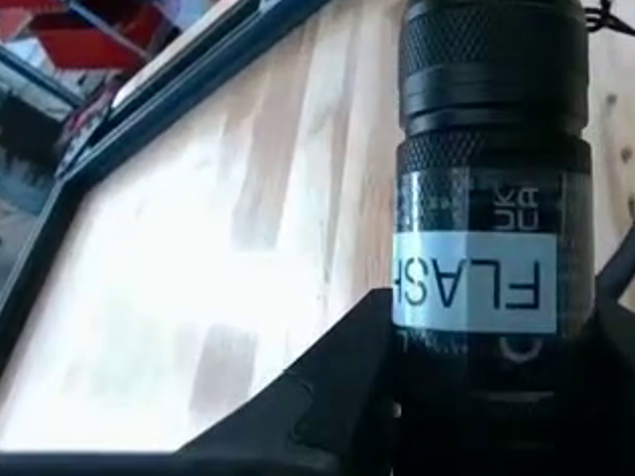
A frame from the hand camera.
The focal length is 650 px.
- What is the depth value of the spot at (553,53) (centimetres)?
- The camera is 8.4cm from the spot at (553,53).
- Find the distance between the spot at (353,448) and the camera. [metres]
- The camera is 0.064m from the spot at (353,448).
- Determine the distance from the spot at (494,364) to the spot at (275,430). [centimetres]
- 3.3cm
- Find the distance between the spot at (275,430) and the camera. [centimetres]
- Roughly 6.4cm from the viewpoint.
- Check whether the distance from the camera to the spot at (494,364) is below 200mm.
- yep
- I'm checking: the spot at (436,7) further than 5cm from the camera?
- yep
